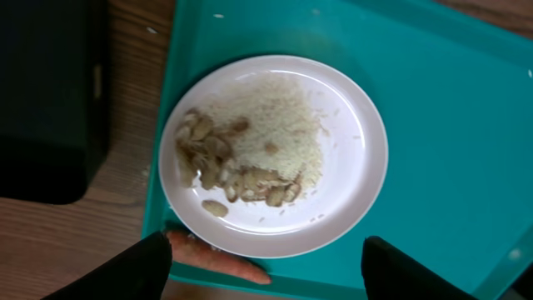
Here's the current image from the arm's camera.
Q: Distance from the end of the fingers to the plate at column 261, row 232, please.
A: ~18.0 centimetres
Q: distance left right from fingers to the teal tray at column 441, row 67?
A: 14.1 centimetres right
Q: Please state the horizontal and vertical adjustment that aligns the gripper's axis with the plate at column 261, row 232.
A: 0.5 centimetres left; 11.9 centimetres down
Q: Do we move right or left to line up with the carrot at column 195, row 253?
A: left
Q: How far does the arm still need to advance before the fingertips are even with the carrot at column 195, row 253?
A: ~11.7 centimetres
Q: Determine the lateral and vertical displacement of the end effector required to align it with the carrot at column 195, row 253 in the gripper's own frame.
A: 6.8 centimetres left; 12.9 centimetres down
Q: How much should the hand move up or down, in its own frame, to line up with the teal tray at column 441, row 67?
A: 3.7 centimetres up
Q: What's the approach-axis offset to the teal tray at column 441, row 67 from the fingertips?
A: ~15.3 centimetres
